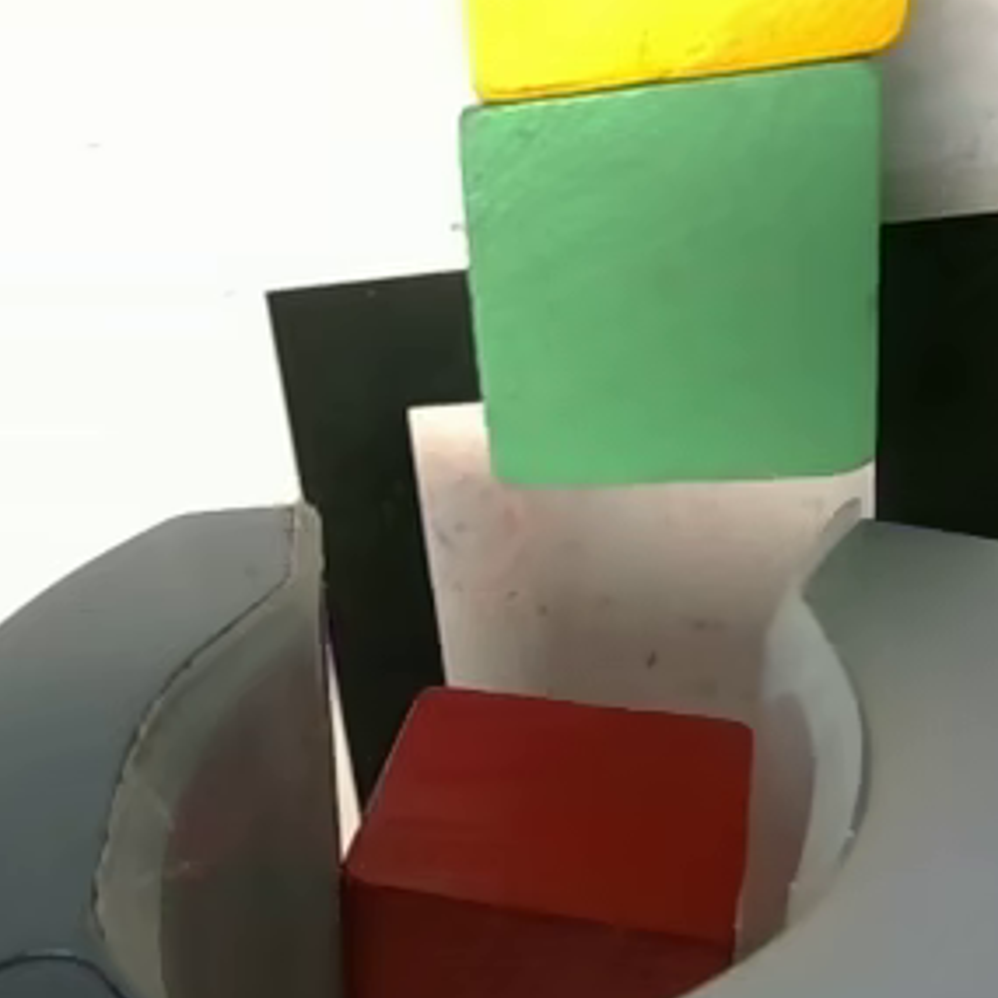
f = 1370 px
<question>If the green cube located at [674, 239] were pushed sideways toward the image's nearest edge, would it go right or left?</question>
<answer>Right</answer>
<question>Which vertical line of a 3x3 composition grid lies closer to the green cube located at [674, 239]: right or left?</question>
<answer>Right</answer>
